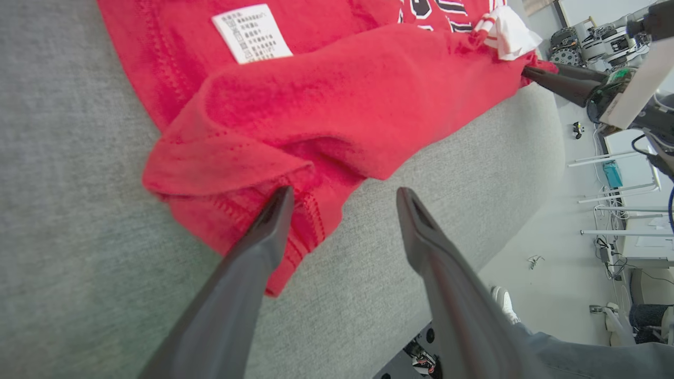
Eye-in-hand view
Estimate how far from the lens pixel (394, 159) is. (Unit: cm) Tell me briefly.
Roughly 13.0 cm from the viewpoint.
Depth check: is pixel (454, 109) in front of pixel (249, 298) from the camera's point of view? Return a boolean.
False
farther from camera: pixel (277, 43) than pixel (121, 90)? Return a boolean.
True
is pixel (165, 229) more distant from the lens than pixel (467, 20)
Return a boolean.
False
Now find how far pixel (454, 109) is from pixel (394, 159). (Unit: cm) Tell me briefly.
Estimated: 9.4 cm.
